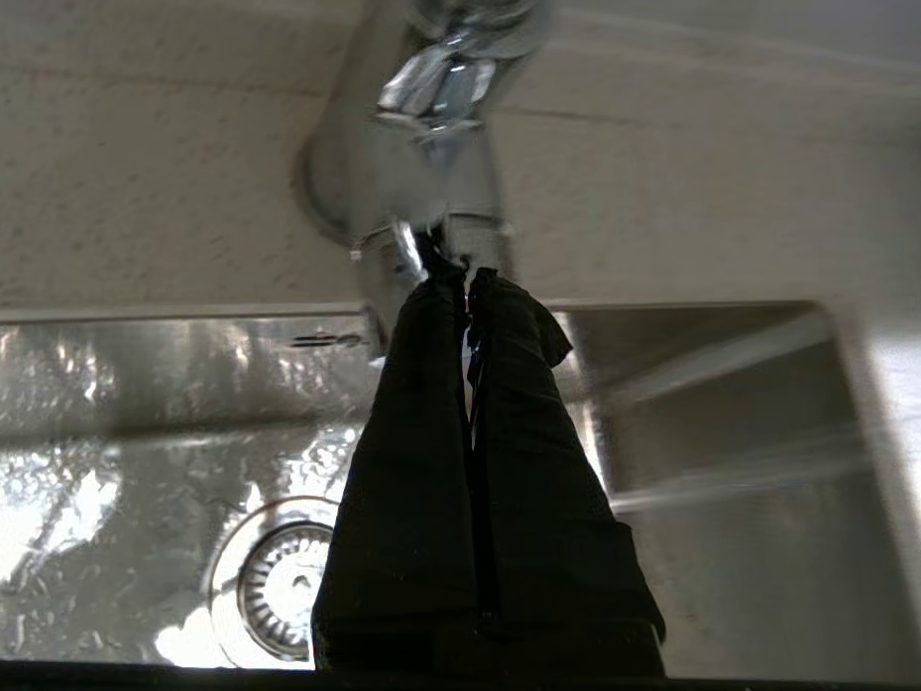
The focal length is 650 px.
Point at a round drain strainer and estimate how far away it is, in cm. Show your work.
Location: (280, 580)
Endpoints: (267, 650), (291, 524)
Size in the image = √((291 − 267)² + (650 − 524)²) = 128 px
True size ≈ 7.4 cm
Depth = focal length × true size / size in the image = 650 × 7.4 / 128 = 37.6 cm
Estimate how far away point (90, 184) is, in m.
0.207
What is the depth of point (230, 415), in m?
0.386
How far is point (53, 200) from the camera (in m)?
0.202
